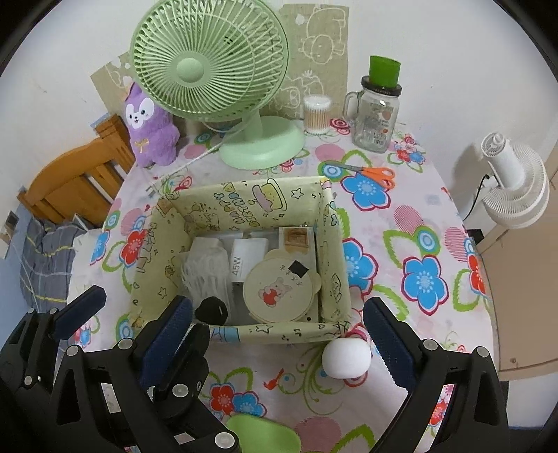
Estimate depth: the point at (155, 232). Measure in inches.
8.3 in
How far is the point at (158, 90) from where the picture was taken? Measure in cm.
20.7 cm
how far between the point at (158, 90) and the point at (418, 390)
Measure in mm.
362 mm
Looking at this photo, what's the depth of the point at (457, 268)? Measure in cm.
23.5 cm
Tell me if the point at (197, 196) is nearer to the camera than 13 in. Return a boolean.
True
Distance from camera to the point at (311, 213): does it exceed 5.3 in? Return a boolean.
True
